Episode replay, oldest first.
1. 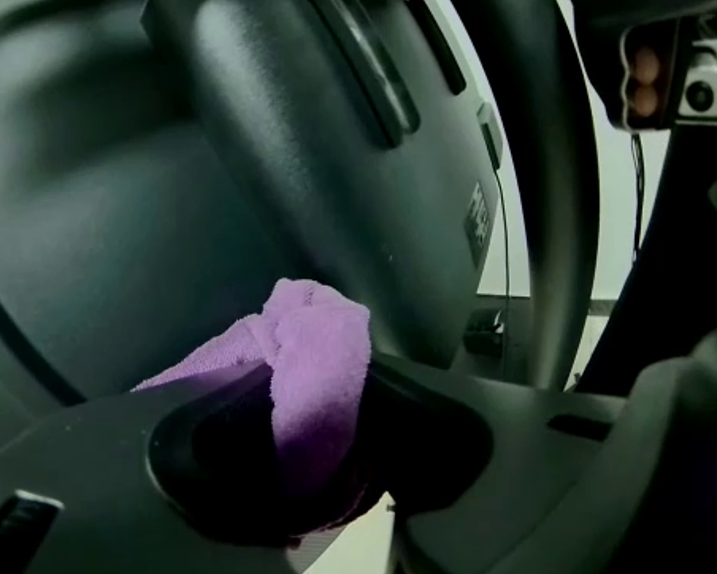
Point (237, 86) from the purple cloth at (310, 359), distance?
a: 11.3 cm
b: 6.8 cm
a
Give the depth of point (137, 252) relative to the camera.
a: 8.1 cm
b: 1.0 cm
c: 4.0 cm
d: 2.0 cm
a
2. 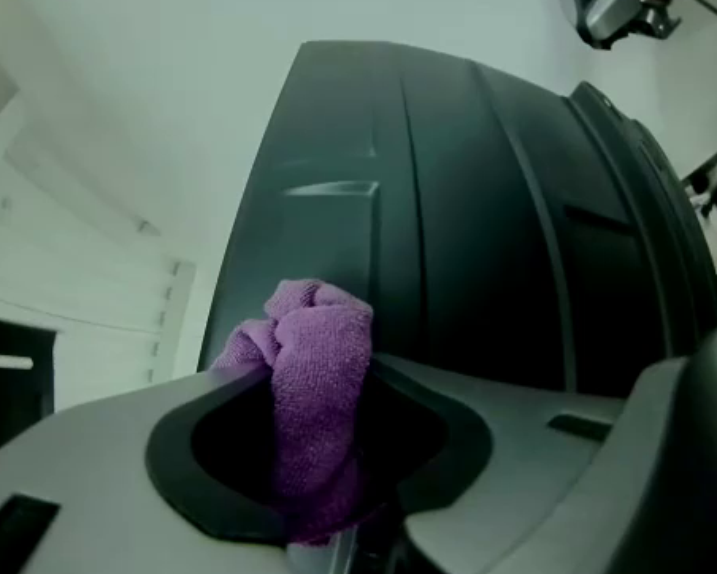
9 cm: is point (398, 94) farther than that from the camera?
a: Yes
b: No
a
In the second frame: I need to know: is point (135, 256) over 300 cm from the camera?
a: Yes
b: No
b
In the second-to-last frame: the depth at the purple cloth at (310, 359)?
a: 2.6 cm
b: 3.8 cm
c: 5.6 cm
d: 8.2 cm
d
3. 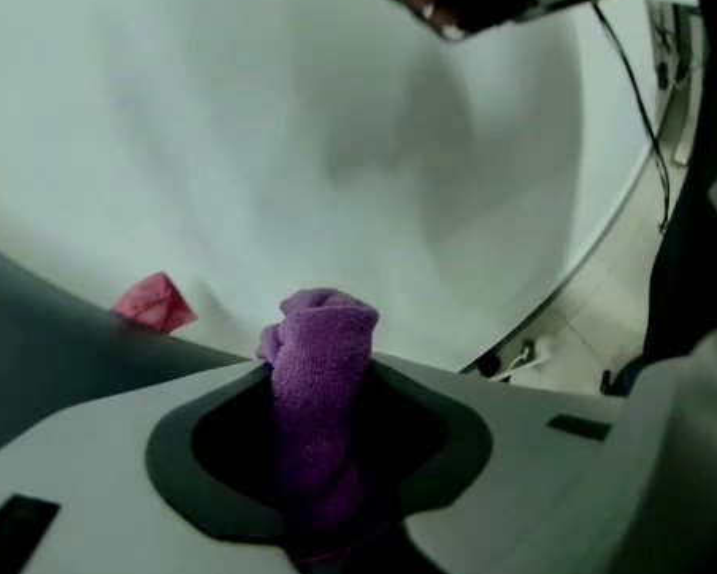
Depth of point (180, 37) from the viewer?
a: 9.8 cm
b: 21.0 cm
a
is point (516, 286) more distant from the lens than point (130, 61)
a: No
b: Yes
b
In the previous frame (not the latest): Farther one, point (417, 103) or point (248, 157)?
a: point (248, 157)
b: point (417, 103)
a
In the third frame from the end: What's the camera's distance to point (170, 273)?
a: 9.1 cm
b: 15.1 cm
a
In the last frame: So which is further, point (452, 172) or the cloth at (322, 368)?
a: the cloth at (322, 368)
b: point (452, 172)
b
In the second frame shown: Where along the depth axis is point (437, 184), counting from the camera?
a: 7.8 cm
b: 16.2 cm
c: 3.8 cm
b
